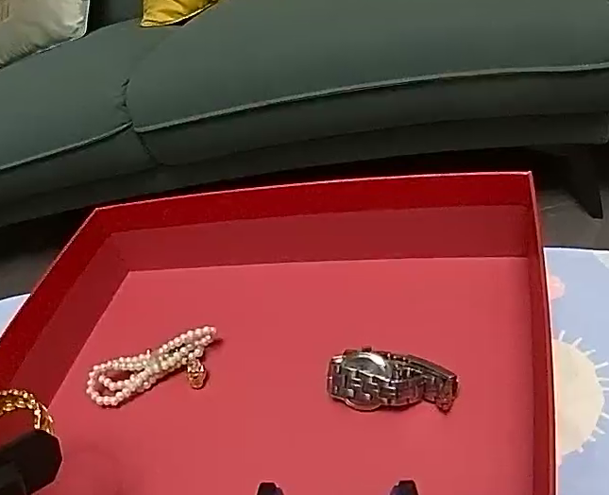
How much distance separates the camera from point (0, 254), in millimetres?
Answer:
1349 millimetres
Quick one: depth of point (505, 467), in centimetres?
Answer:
18.8 centimetres
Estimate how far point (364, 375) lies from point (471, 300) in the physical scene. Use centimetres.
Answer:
6.9 centimetres
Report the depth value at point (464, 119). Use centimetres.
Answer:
75.4 centimetres
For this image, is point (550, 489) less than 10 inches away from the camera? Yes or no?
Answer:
Yes
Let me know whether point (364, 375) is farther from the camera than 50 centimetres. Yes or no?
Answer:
No
